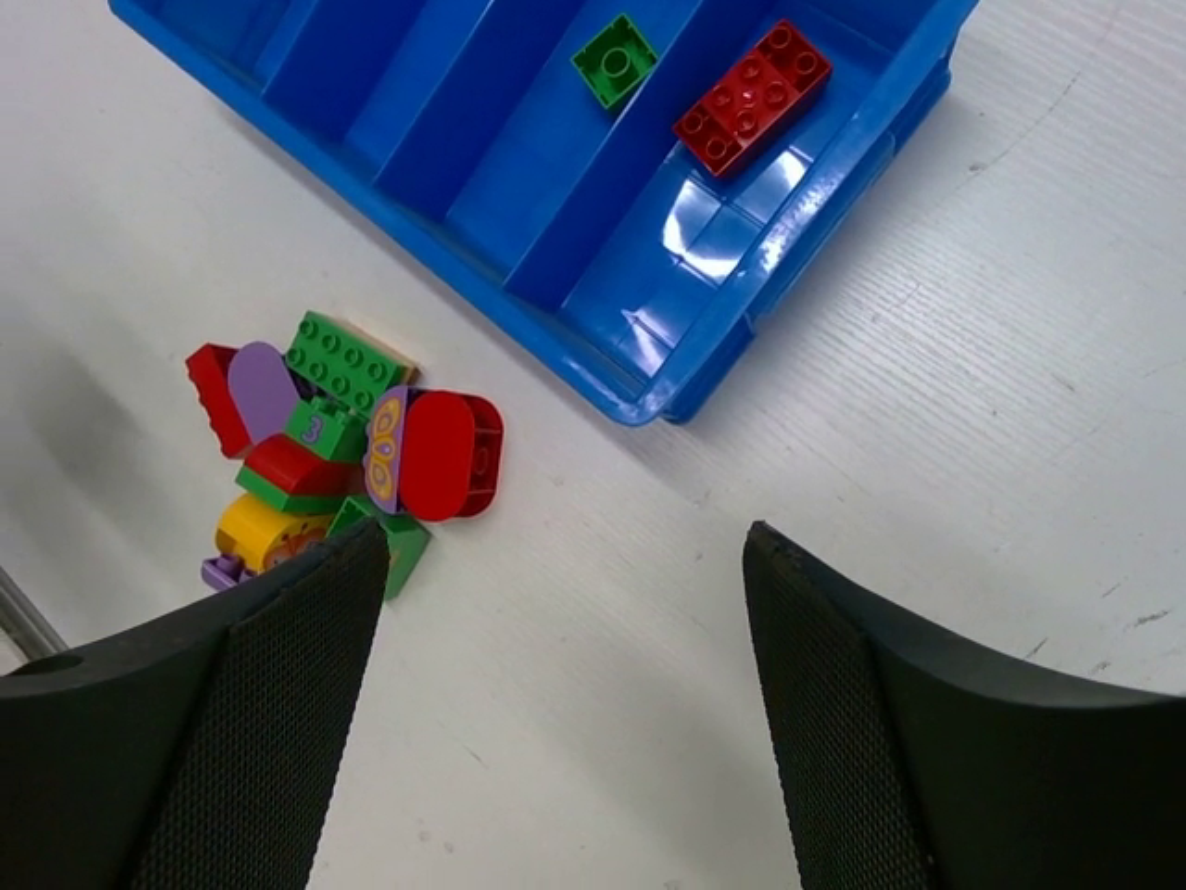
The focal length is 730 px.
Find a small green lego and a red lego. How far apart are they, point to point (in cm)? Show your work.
Small green lego: at (616, 62), depth: about 32.9 cm
Red lego: at (753, 97), depth: about 30.4 cm
Gap across the image: about 6.4 cm
Depth gap = 32.9 - 30.4 = 2.5 cm
Distance = sqrt(gap across the image^2 + depth gap^2) = sqrt(6.4^2 + 2.5^2) = 6.9 cm
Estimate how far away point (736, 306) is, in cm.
25.0
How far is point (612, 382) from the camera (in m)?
0.27
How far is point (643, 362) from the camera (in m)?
0.34
